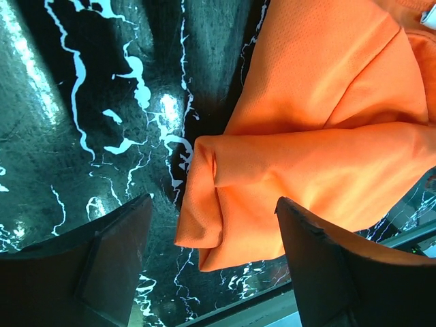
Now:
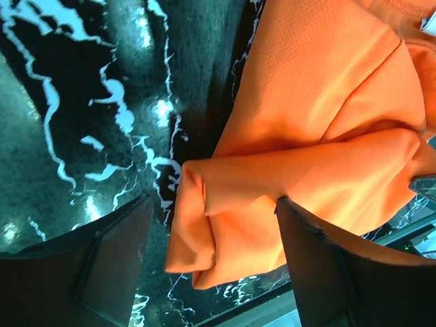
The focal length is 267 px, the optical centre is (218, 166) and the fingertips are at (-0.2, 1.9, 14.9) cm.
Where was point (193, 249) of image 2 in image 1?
[202, 224]
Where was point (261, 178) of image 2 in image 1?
[268, 154]
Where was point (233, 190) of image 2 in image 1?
[241, 163]
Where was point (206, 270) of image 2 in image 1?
[214, 248]
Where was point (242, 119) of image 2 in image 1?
[251, 97]
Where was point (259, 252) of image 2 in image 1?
[265, 234]
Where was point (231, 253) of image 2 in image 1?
[237, 231]
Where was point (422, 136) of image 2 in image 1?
[425, 128]
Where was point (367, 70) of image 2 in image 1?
[369, 55]
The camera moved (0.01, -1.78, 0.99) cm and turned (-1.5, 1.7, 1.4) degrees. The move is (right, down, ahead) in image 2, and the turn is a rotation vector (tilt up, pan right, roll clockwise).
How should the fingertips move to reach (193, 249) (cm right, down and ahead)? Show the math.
Match in image 1: (202, 224)
Lens distortion: small
Without the rotation = (202, 224) rotated by (1.5, -1.7, -1.4) degrees = (195, 217)
Disparity in y = 217 − 249 = -32 px
Pixels from centre = 217 − 166 = 51 px
Depth = (focal length × move down − pixels from centre × move ahead) / disparity = (267 × (-1.78) − 51 × 0.99) / (-32) = (-475.26 − 50.49) / (-32) = -525.75 / (-32) = 16.4 cm
Right of the camera = (x − centre x) × depth / focal length = (193 − 218) × 16.4 / 267 = -1.5 cm
Down from the camera = (y − centre y) × depth / focal length = (249 − 166) × 16.4 / 267 = 5.1 cm
From the fingertips = (right, down, depth) − fingertips = (-1.5, 5.1, 16.4) − (-0.2, 1.9, 14.9) = (-1.3, 3.2, 1.5) cm
Between the fingers? no
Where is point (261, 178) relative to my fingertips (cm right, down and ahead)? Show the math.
Match in image 1: (268, 154)
Lens distortion: small
Without the rotation = (268, 154) rotated by (1.5, -1.7, -1.4) degrees = (260, 146)
Disparity in y = 146 − 178 = -32 px
Pixels from centre = 146 − 166 = -20 px
Depth = (focal length × move down − pixels from centre × move ahead) / disparity = (267 × (-1.78) − (-20) × 0.99) / (-32) = (-475.26 − (-19.8)) / (-32) = -455.46 / (-32) = 14.2 cm
Right of the camera = (x − centre x) × depth / focal length = (261 − 218) × 14.2 / 267 = 2.3 cm
Down from the camera = (y − centre y) × depth / focal length = (178 − 166) × 14.2 / 267 = 0.6 cm
From the fingertips = (right, down, depth) − fingertips = (2.3, 0.6, 14.2) − (-0.2, 1.9, 14.9) = (2.5, -1.3, -0.7) cm
Between the fingers? maybe
